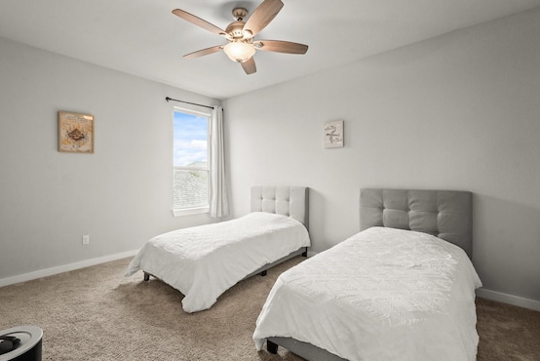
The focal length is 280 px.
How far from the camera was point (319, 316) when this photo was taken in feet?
5.32

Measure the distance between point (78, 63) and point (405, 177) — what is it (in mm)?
4115

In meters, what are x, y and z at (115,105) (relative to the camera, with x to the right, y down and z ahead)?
(-2.11, -1.02, 3.66)

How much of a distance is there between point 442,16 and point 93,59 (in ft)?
12.4

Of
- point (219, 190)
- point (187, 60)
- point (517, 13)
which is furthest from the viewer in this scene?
point (219, 190)

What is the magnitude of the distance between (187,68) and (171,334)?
3085 millimetres

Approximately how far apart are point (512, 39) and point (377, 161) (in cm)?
157

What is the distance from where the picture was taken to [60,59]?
3.14 metres

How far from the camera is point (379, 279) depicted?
1.86 m

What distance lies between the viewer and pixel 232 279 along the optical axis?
2686mm

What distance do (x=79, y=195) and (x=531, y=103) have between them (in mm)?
4807

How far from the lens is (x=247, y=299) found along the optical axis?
2647 mm

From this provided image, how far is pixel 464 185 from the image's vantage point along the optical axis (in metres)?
2.83

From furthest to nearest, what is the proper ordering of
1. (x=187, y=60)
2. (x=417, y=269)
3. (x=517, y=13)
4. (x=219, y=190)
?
1. (x=219, y=190)
2. (x=187, y=60)
3. (x=517, y=13)
4. (x=417, y=269)

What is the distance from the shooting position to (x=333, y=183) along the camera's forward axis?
373cm

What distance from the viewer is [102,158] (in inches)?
140

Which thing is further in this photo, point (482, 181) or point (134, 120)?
point (134, 120)

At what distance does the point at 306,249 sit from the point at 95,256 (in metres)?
2.82

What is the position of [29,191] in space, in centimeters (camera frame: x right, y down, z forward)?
(-269, 12, 296)

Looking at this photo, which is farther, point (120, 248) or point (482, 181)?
point (120, 248)

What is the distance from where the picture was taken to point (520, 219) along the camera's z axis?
258 cm

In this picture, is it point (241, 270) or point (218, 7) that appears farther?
point (241, 270)

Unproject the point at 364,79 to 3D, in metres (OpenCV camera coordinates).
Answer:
(1.14, -1.24, 3.45)
